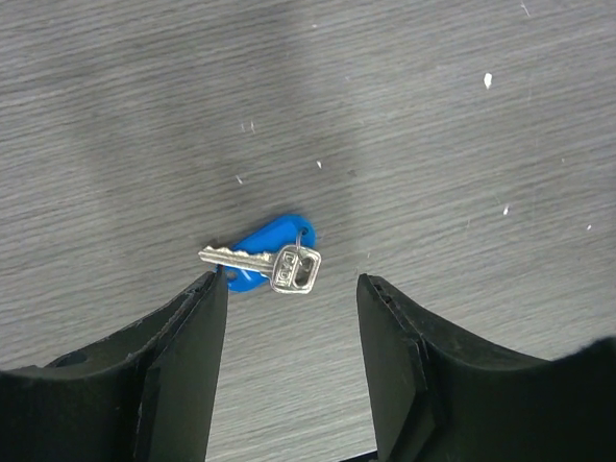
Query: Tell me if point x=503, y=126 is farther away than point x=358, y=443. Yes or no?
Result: no
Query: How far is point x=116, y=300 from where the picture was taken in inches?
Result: Point x=116, y=300 sits about 7.1 inches away.
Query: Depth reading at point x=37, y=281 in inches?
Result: Depth: 6.8 inches.
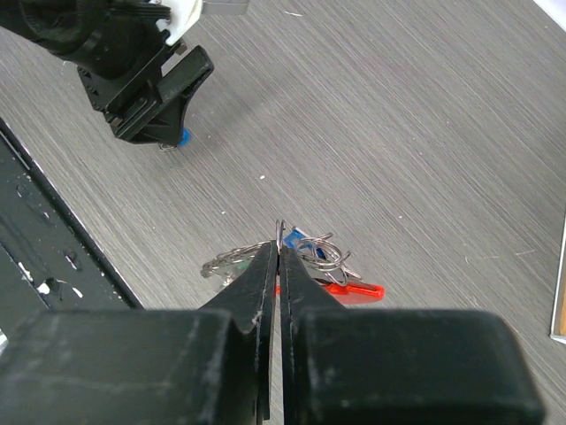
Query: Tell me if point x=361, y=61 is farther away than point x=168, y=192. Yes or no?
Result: yes
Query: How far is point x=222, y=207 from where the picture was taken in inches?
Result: Point x=222, y=207 sits about 15.6 inches away.
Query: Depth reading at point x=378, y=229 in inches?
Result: Depth: 16.2 inches.
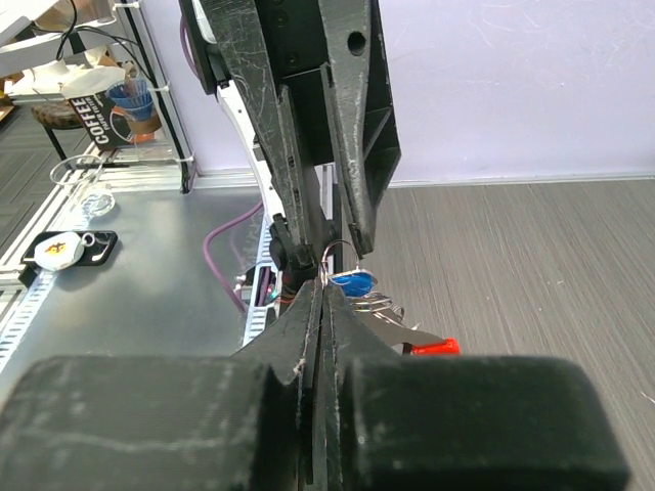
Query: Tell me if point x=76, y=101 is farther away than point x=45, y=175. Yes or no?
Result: no
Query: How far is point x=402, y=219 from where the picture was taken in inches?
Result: Point x=402, y=219 sits about 28.3 inches away.
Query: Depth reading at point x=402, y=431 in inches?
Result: Depth: 1.3 inches.
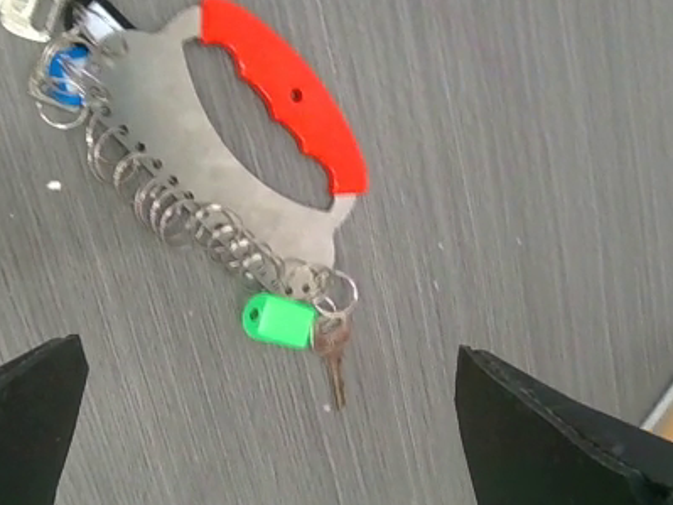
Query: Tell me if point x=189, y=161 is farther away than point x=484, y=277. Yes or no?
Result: no
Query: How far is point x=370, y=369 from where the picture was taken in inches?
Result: Point x=370, y=369 sits about 13.9 inches away.
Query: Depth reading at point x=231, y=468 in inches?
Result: Depth: 12.4 inches.
